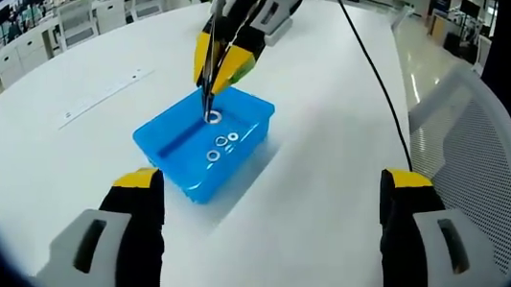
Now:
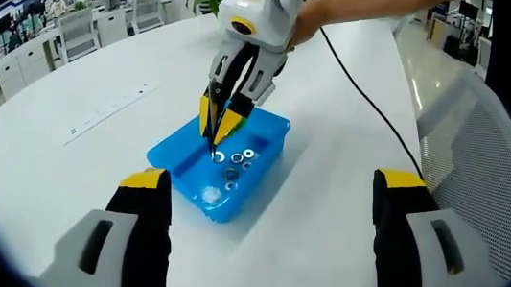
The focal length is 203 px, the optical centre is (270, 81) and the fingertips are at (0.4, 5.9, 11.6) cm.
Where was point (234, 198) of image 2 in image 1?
[214, 179]
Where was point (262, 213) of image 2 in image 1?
[242, 196]
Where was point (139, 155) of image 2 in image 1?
[128, 137]
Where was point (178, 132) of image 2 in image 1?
[165, 113]
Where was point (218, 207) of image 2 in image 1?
[198, 187]
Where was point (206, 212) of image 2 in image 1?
[187, 193]
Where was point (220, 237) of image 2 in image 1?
[199, 218]
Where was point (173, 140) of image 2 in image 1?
[161, 120]
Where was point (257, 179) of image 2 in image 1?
[239, 161]
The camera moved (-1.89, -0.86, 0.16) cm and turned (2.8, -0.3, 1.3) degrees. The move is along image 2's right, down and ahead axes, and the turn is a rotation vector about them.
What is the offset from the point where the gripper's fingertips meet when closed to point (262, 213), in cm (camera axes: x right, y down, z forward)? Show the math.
In image 1: (242, 196)
Lens distortion: too large to triangulate
Estimated depth ≈ 20.4 cm
Right of the camera ≈ -1.0 cm
Down from the camera ≈ 15.7 cm
Offset = (right, down, depth) − fingertips = (-1.0, 15.7, 20.4) − (0.4, 5.9, 11.6) = (-1.4, 9.8, 8.8) cm
Between the fingers? no
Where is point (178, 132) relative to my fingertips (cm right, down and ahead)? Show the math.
In image 1: (165, 113)
Lens distortion: too large to triangulate
Estimated depth ≈ 24.7 cm
Right of the camera ≈ -12.4 cm
Down from the camera ≈ 6.9 cm
Offset = (right, down, depth) − fingertips = (-12.4, 6.9, 24.7) − (0.4, 5.9, 11.6) = (-12.8, 1.0, 13.1) cm
Between the fingers? no
